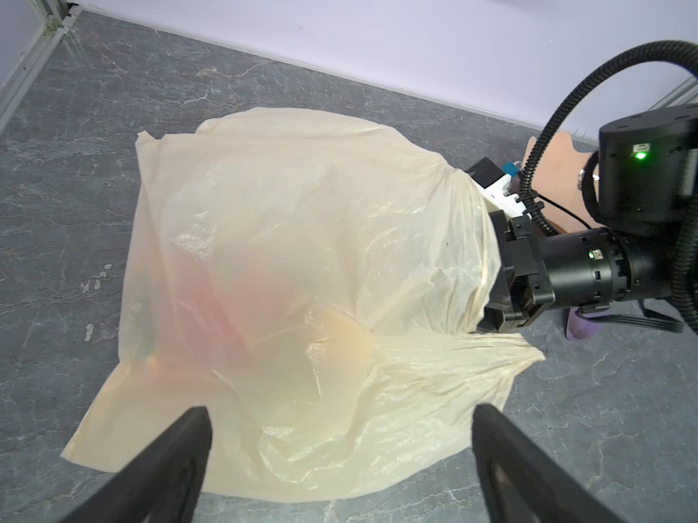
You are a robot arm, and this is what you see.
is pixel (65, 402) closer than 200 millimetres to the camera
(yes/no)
No
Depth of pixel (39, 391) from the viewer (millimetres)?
263
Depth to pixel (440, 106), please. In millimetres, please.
613
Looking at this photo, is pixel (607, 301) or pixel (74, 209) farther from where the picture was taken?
pixel (74, 209)
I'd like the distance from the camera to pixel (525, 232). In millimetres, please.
223
